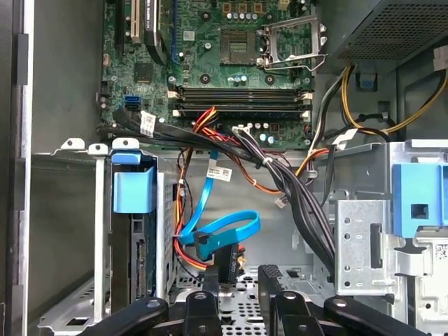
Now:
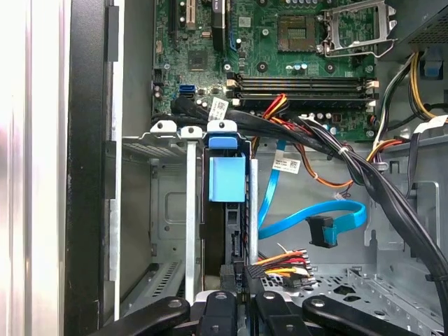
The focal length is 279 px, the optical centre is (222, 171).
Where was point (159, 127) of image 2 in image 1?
[69, 144]
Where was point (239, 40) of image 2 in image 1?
[181, 54]
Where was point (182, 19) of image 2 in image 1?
[127, 33]
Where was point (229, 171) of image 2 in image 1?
[133, 185]
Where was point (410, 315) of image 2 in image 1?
hidden
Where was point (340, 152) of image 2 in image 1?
[264, 162]
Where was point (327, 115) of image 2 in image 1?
[265, 125]
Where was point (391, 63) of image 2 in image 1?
[328, 75]
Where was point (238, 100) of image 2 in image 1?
[177, 111]
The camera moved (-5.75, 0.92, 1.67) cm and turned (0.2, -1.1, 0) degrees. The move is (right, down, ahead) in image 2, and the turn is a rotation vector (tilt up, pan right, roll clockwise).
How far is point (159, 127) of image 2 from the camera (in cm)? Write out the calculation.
In image 1: (69, 144)
Lens distortion: small
Corrected for the turn = (69, 144) rotated by (-0.2, 1.1, 0) degrees = (76, 145)
Parallax in x = 76 - 159 = -83 px
Pixels from centre = 76 - 222 = -146 px
Depth = (focal length * move right - pixels from centre * move ahead) / parallax = (279 * (-5.75) - (-146) * 1.67) / (-83) = (-1604.25 - (-243.82)) / (-83) = -1360.43 / (-83) = 16.4 cm
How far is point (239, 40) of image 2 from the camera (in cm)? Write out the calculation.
In image 1: (181, 54)
Lens distortion: small
Corrected for the turn = (181, 54) rotated by (-0.2, 1.1, 0) degrees = (187, 55)
Parallax in x = 187 - 239 = -52 px
Pixels from centre = 187 - 222 = -35 px
Depth = (focal length * move right - pixels from centre * move ahead) / parallax = (279 * (-5.75) - (-35) * 1.67) / (-52) = (-1604.25 - (-58.45)) / (-52) = -1545.8 / (-52) = 29.7 cm
